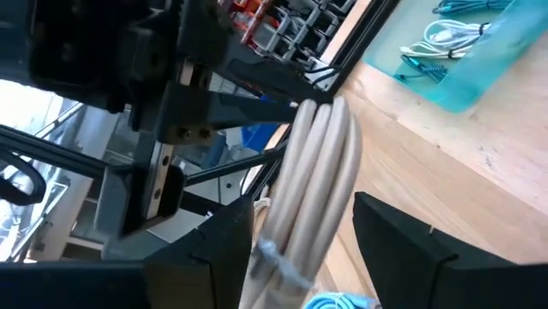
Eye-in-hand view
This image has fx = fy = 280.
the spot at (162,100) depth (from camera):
5.2 inches
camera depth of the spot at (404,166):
15.1 inches
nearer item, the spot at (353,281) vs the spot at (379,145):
The spot at (353,281)
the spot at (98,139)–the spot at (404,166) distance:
194.1 inches
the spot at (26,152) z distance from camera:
21.1 inches
